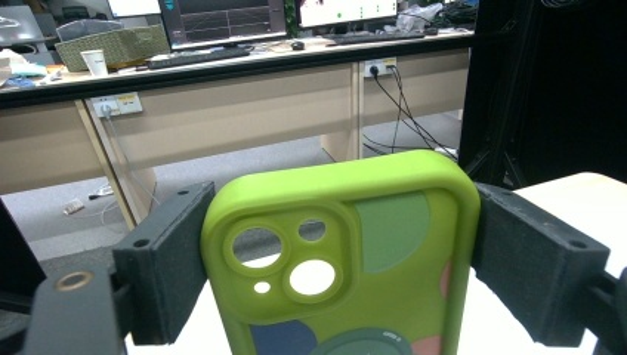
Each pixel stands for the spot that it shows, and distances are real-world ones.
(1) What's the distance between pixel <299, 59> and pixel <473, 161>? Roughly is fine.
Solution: 3 ft.
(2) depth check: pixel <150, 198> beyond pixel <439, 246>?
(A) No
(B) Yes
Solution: (B)
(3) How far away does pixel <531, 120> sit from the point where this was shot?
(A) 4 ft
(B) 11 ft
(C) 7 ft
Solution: (A)
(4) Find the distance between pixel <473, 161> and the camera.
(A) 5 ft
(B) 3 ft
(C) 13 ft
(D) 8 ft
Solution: (A)
